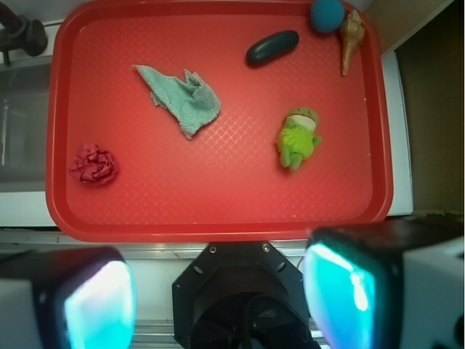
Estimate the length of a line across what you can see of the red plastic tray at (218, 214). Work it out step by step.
Real size ≈ 39.7 cm
Edge pixels: (49, 121), (386, 121)
Size in pixels = 386 - 49 = 337 px
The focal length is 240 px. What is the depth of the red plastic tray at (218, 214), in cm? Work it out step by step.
Depth = focal length * real size / size in pixels = 240 * 39.7 / 337 = 28.3 cm
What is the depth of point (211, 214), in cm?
27.8
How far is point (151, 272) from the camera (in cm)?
27.8
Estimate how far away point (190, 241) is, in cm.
26.1
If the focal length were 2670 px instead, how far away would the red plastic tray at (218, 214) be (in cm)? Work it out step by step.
Depth = focal length * real size / size in pixels = 2670 * 39.7 / 337 = 314.5 cm
